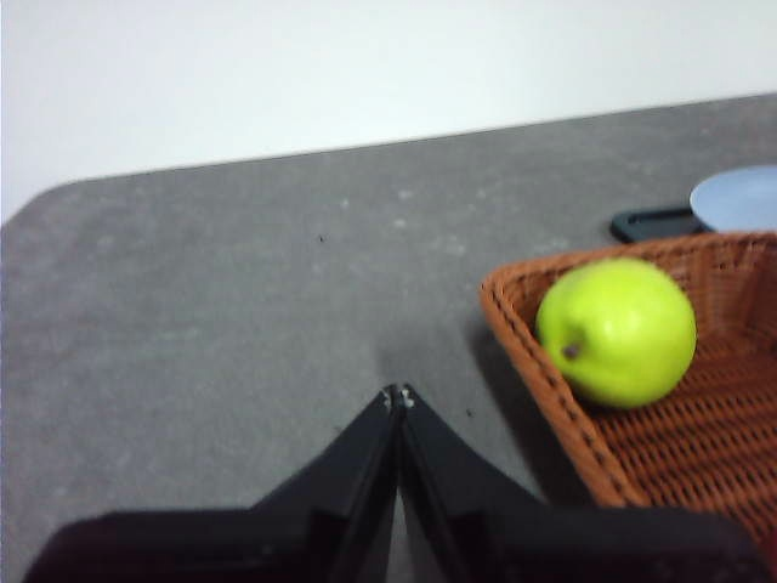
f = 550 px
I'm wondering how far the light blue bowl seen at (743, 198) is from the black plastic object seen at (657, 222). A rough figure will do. approximately 8 cm
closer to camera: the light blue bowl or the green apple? the green apple
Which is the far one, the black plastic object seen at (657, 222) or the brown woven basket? the black plastic object
